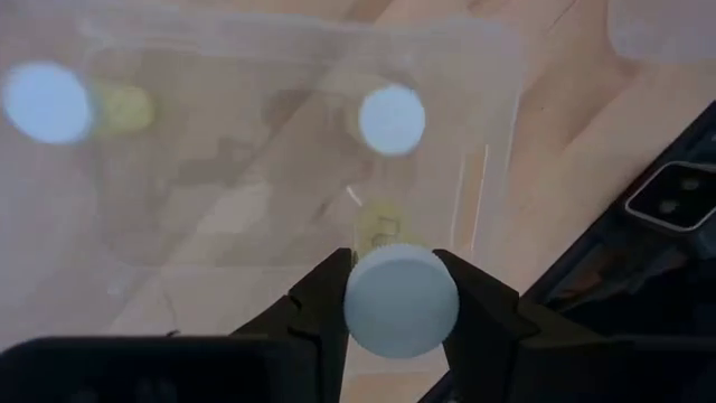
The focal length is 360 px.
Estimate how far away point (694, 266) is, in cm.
20.9
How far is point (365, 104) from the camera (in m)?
0.140
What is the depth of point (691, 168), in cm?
22.1
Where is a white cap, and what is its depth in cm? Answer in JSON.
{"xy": [401, 302], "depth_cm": 8.5}
